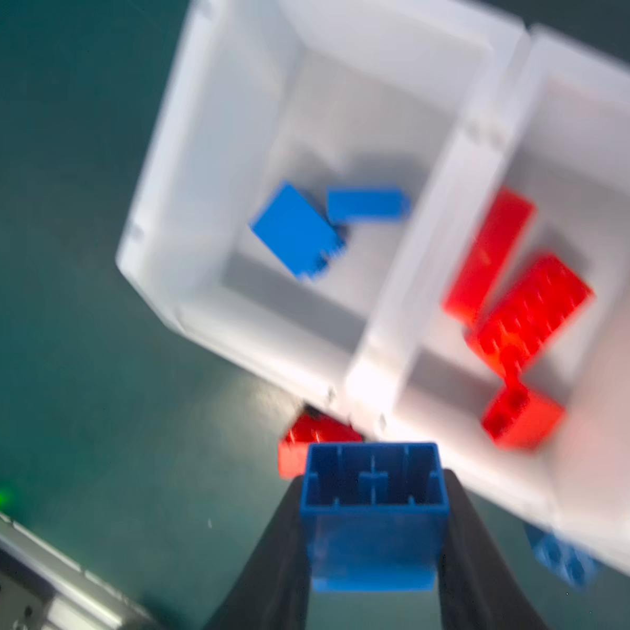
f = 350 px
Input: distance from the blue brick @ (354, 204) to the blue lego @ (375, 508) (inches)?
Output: 5.3 in
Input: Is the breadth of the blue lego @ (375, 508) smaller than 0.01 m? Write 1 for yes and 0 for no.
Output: 0
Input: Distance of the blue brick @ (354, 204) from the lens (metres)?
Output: 0.180 m
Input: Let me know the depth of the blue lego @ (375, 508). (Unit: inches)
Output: 3.0 in
